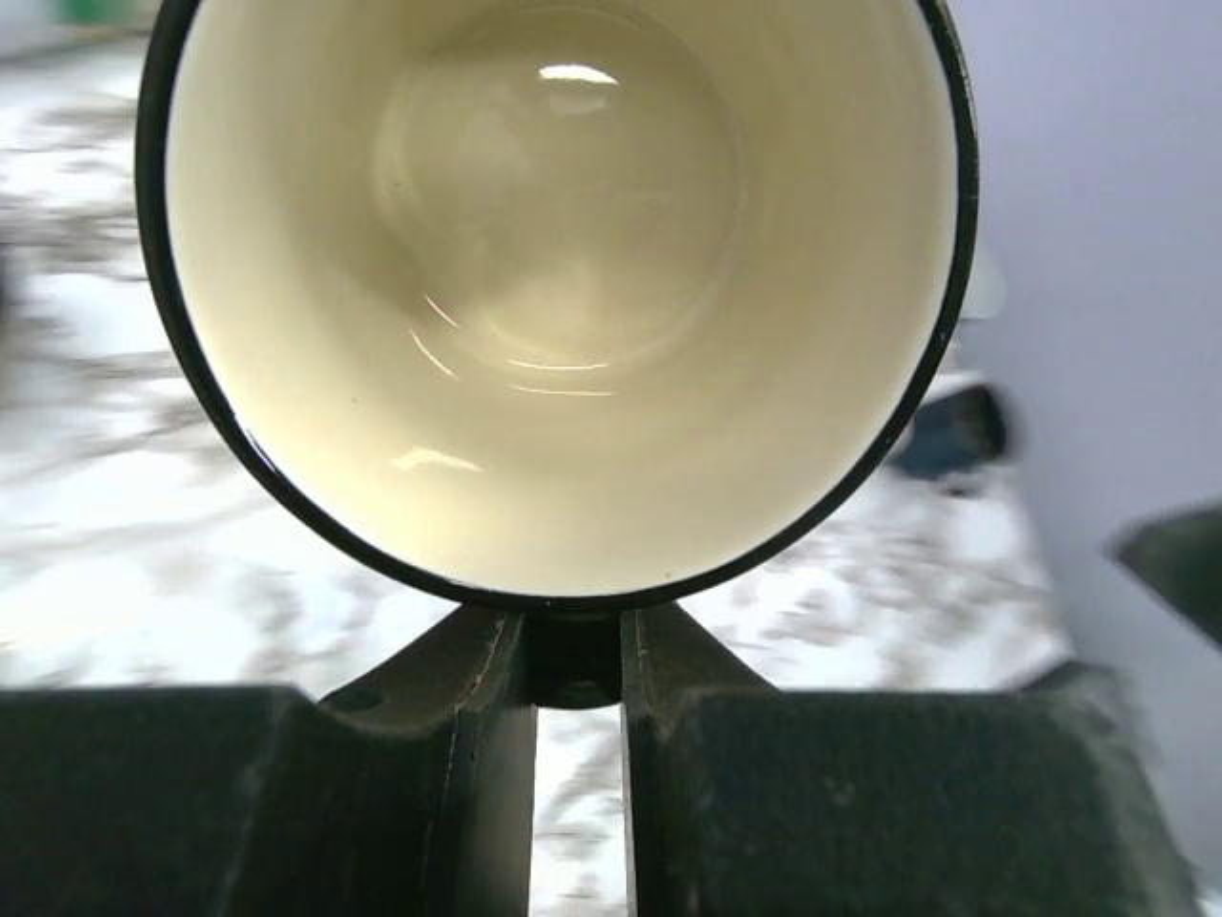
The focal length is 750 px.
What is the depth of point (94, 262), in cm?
34.1
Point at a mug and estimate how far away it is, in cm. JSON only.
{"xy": [566, 297], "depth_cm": 13.9}
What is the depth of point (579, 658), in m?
0.113
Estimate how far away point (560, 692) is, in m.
0.115
